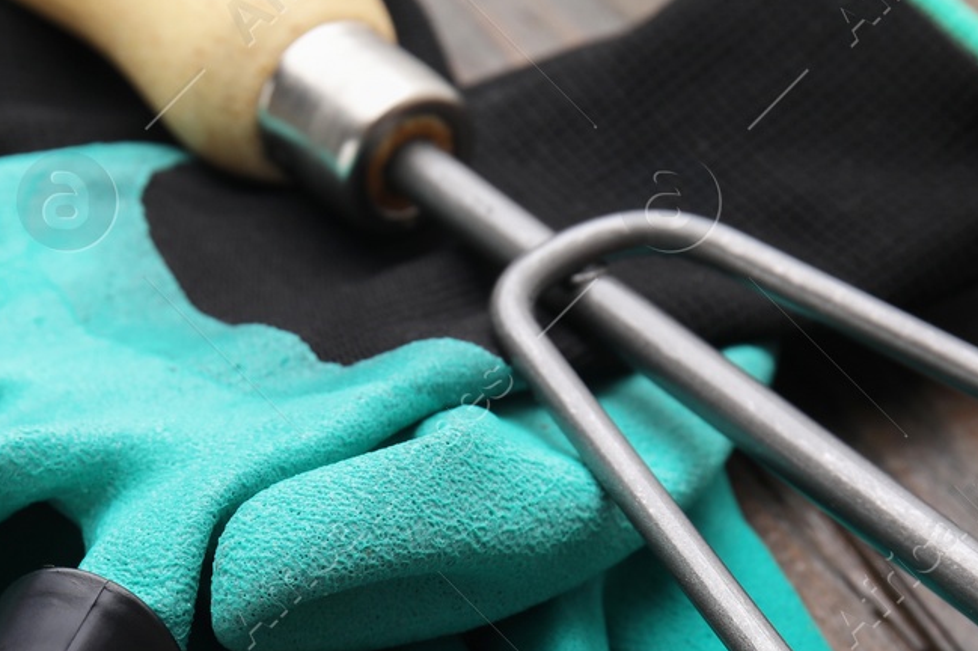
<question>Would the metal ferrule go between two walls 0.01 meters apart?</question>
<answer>Nope</answer>
